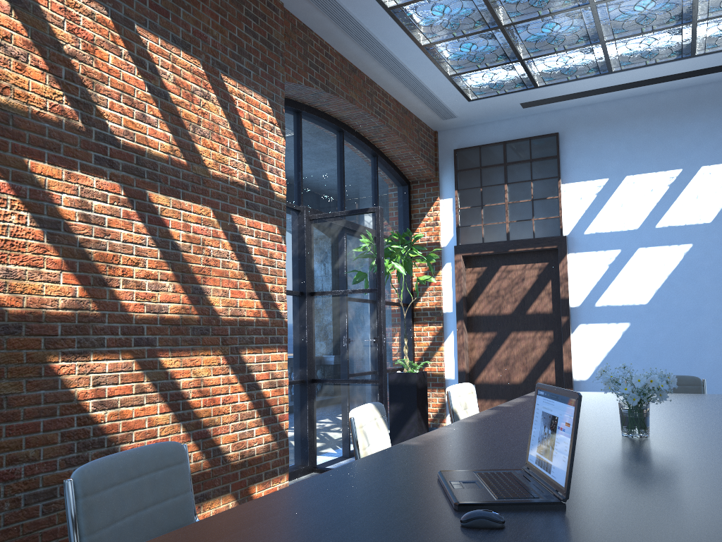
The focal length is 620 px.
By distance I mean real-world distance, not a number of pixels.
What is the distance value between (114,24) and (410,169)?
5000 millimetres

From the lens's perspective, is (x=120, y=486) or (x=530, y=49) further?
(x=530, y=49)

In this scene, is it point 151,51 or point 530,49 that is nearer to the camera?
point 151,51

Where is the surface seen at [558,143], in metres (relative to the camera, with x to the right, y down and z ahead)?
(2.39, -1.84, 7.56)

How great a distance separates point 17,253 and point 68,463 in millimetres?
1067

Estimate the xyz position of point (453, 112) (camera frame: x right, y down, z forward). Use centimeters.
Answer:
(114, -225, 767)

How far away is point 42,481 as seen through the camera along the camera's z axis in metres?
3.00

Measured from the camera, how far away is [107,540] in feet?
5.36

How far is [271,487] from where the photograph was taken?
464cm

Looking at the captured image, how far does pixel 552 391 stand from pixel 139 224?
2.70m

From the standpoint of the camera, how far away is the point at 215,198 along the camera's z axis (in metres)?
4.23

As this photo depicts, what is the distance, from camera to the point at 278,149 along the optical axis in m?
4.95

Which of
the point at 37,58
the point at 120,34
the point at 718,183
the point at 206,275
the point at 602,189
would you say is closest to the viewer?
the point at 37,58

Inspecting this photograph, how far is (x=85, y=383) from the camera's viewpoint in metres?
3.24

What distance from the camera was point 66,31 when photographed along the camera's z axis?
10.7 ft

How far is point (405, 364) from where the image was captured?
6662 millimetres

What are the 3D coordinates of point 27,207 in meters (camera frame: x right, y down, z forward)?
(-1.60, -0.43, 3.00)

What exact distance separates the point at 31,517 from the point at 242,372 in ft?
5.58

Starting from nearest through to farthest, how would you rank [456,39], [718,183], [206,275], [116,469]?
[116,469]
[206,275]
[456,39]
[718,183]

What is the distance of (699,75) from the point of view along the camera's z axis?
7.43 m

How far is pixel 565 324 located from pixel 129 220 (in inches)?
213

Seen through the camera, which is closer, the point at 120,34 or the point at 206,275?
the point at 120,34

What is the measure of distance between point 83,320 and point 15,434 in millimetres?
644
